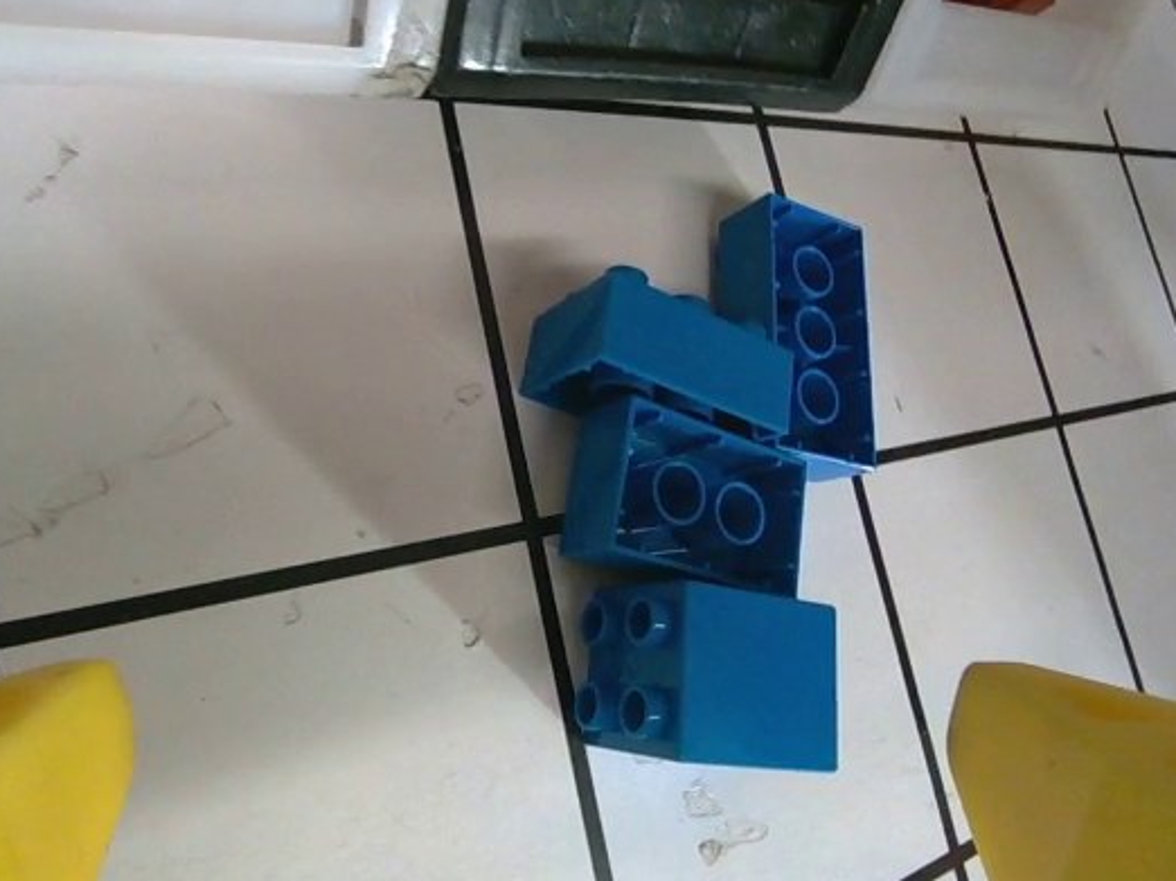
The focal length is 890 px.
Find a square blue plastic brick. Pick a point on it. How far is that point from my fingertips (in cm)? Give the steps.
Where the fingertips would meet: at (538, 706), depth ~ 9.4 cm
Square blue plastic brick: at (706, 674), depth ~ 16.0 cm
Forward = object depth - fingertip depth = 16.0 - 9.4 = 6.6 cm
Right of the fingertips ~ 3.1 cm
Down from the fingertips ~ 1.9 cm
Straight-line distance = sqrt(forward**2 + right**2 + down**2) = sqrt(6.6**2 + 3.1**2 + 1.9**2) = 7.5 cm
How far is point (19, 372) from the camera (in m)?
0.148
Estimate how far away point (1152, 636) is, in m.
0.282
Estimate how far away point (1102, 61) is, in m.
0.276
